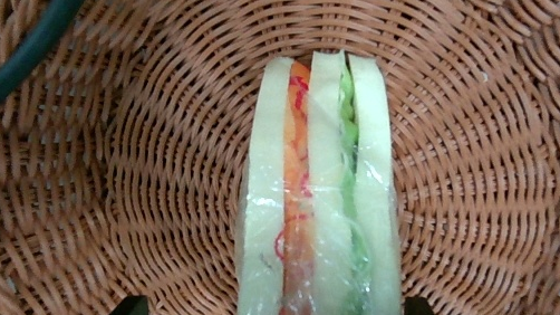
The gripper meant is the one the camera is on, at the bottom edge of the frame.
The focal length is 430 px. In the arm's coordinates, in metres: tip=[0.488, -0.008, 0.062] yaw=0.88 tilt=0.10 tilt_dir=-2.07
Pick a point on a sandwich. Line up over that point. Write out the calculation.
Sandwich: at (315, 259)
Where the gripper would land: (279, 303)
Gap right in the picture ≈ 0.016 m
Gap up in the picture ≈ 0.030 m
Picture right, in the arm's axes = (cos(yaw), sin(yaw)) = (cos(0.88), sin(0.88)) = (0.637, 0.771)
Picture up, in the arm's axes = (-sin(yaw), cos(yaw)) = (-0.771, 0.637)
Move = gap right × picture right + gap up × picture up = 0.016 × (0.637, 0.771) + 0.030 × (-0.771, 0.637) = (-0.013, 0.031) m
Goal = tip + move = (0.488, -0.008) + (-0.013, 0.031) = (0.475, 0.023) m
Distance to move = √((-0.013)² + 0.031²) = 0.034 m
Already lined up (within 0.02 m)? 0.034 ≥ 0.02, so no
